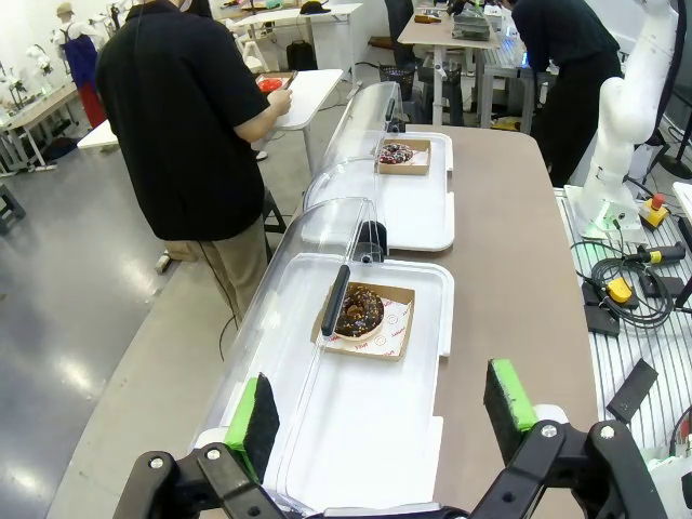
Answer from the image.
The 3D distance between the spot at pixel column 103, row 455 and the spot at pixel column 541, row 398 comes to 66 inches.
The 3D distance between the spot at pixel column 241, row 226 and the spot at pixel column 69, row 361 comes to 60 inches.
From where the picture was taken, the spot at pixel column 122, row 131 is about 30 inches away.
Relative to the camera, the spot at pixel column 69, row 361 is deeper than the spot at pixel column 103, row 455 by 14 inches.
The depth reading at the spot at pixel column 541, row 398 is 20 inches.
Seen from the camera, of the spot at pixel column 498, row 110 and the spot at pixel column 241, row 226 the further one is the spot at pixel column 498, row 110.
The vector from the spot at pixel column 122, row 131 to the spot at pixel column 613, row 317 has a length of 46 inches.
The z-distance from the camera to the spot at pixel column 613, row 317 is 28 inches.
